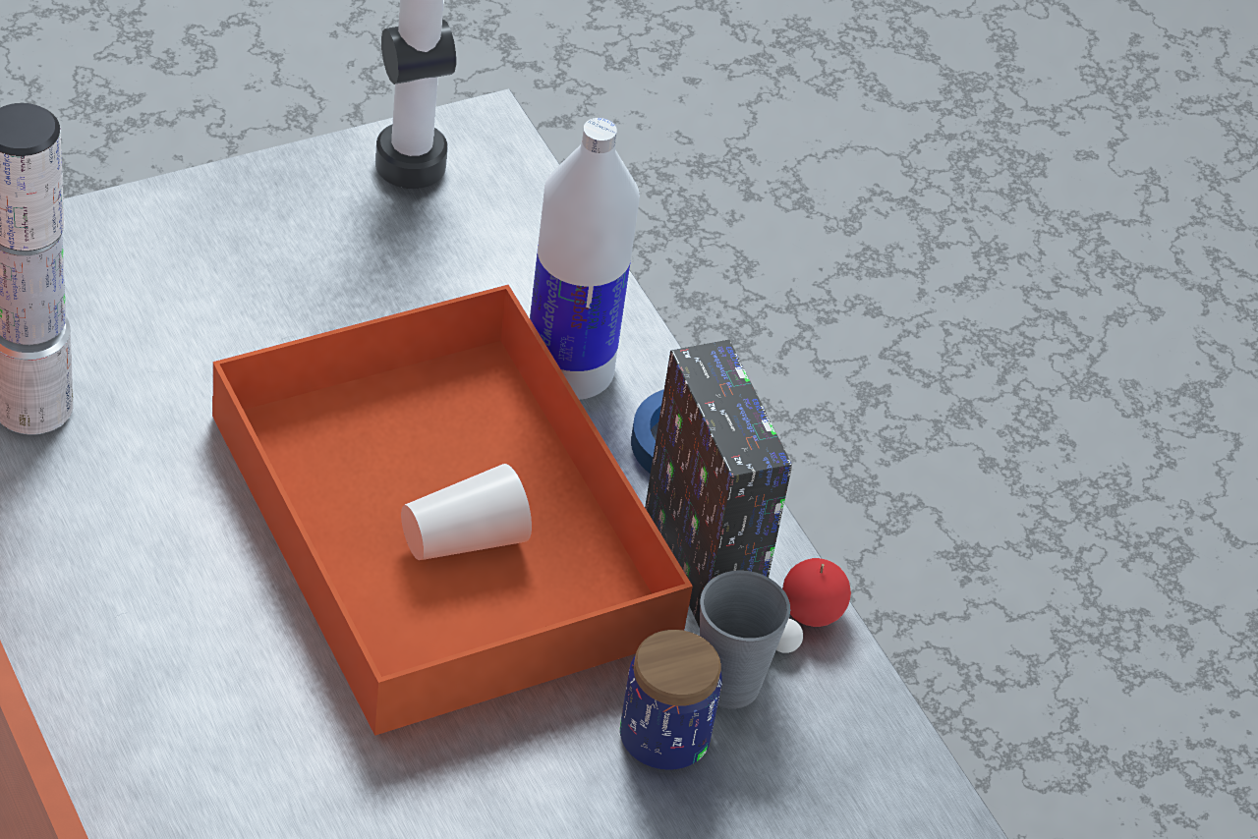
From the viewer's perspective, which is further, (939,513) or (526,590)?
(939,513)

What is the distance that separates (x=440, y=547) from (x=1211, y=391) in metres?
1.574

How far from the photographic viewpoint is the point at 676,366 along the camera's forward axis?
9.068 ft

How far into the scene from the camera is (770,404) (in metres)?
3.982

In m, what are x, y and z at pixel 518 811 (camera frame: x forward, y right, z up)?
(2.681, -0.095, -0.335)

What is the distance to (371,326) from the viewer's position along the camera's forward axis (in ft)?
9.687

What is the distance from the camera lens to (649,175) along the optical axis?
13.938 feet

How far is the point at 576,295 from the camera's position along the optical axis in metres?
2.909

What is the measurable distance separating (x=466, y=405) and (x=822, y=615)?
0.417 meters

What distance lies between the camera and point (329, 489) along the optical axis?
2.901m

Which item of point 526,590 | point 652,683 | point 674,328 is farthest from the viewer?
point 674,328

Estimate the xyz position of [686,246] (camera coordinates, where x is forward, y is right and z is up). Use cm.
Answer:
(416.2, 7.6, 23.0)

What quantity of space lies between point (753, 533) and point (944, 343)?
138.8cm

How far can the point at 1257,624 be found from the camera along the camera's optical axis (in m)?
3.816

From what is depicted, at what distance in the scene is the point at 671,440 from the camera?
9.235ft

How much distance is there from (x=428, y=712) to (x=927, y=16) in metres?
2.082
